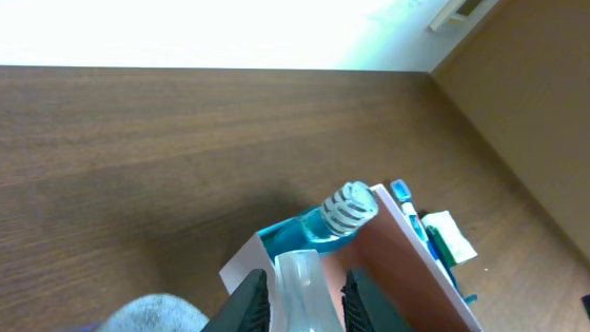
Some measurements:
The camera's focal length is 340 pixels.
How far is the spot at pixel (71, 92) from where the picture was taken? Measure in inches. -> 15.5 in
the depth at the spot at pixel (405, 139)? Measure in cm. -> 70.4 cm
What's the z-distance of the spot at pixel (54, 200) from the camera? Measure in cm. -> 31.7 cm
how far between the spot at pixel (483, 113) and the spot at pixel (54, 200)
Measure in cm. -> 99.4 cm
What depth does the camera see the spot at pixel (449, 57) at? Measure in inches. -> 38.9 in
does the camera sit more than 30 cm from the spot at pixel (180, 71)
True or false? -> True
